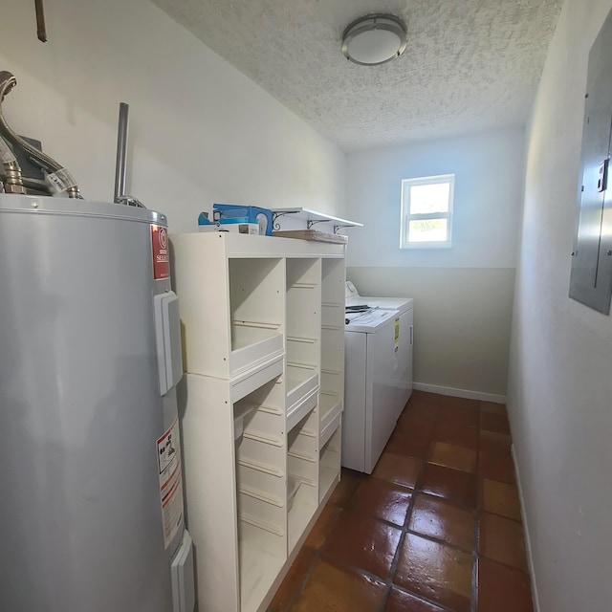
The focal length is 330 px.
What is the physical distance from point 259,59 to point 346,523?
250cm

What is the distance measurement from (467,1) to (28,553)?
2273mm

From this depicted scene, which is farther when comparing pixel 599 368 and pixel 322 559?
pixel 322 559

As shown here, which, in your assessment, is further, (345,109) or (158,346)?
(345,109)

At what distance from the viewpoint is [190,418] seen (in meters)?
1.13

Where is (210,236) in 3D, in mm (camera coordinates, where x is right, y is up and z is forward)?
(-292, 212, 1004)

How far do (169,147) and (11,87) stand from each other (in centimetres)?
66

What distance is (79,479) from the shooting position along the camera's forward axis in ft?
2.35

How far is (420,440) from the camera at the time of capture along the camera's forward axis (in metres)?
2.51

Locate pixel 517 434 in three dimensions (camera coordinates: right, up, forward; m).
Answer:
(1.38, -0.84, 2.13)

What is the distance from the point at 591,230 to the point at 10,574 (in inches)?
61.7

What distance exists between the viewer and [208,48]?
1.62m

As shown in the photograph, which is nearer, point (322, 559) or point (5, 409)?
point (5, 409)

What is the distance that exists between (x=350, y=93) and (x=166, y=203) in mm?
1459

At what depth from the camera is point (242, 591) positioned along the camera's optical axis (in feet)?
4.27

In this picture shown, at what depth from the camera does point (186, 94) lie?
1523mm

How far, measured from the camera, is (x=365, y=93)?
2129mm

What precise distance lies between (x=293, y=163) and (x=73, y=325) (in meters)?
2.11

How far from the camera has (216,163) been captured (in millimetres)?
1714

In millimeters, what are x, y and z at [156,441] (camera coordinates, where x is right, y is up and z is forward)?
(-402, -363, 880)

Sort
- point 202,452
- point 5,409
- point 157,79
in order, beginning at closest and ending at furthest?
point 5,409 → point 202,452 → point 157,79

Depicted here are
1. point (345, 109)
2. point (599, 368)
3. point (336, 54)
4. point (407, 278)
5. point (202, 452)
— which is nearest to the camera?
point (599, 368)

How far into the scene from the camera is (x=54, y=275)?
66 cm
